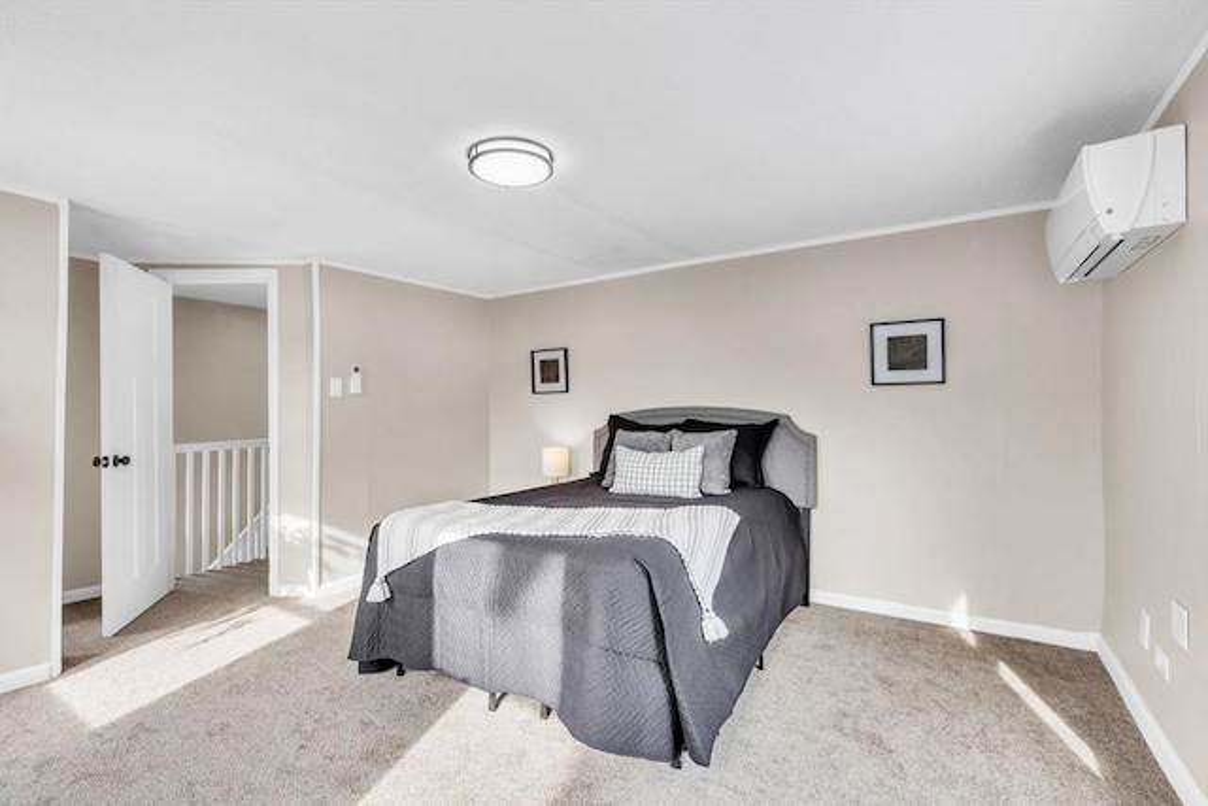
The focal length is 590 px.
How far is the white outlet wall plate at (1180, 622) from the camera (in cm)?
185.9
